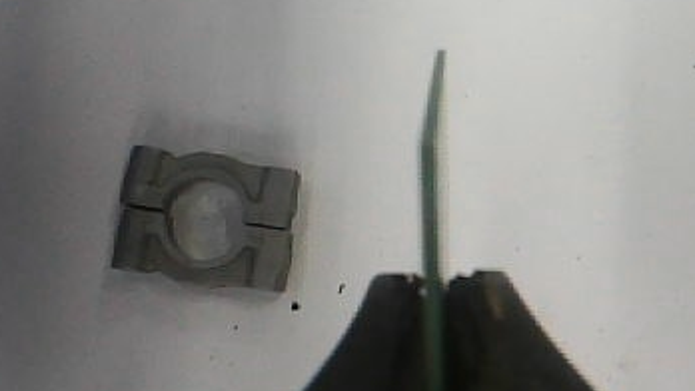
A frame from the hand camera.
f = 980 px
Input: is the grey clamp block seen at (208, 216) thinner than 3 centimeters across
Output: no
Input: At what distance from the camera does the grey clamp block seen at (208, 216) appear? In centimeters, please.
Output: 30.5 centimeters
